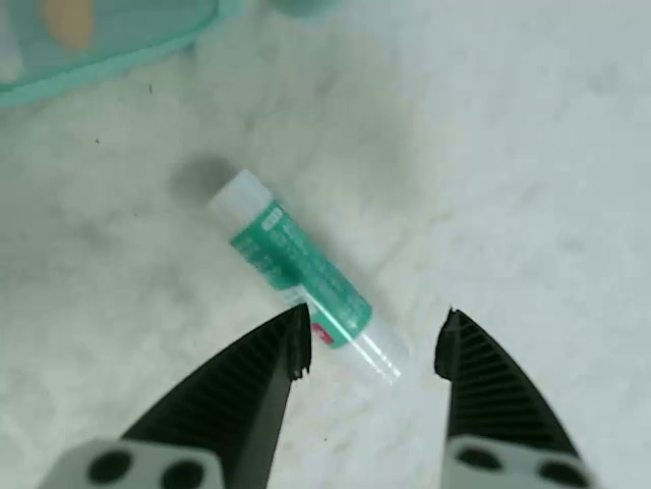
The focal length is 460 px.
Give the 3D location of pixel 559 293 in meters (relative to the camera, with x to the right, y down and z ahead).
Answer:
(0.090, 0.020, 0.185)

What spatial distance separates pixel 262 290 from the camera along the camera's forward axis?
0.162 meters

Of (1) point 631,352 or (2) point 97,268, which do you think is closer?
(2) point 97,268

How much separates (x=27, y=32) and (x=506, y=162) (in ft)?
0.521

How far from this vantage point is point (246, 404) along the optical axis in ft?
0.299

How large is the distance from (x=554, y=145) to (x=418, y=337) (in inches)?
3.48

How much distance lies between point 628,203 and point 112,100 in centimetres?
19.1

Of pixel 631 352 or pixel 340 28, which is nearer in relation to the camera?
pixel 340 28

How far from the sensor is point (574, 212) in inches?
7.05

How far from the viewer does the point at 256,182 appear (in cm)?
14.3

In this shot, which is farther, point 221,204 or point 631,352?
point 631,352

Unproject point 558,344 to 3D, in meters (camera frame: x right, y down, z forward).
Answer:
(0.092, 0.041, 0.189)

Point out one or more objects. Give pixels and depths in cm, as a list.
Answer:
- green-and-white glue stick (305, 272): 14.5 cm

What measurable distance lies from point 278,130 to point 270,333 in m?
0.069

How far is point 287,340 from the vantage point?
0.119 meters

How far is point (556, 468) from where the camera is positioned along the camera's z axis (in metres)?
0.076

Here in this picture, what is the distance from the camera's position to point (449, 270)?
0.570ft

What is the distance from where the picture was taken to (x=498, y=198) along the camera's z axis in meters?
0.172
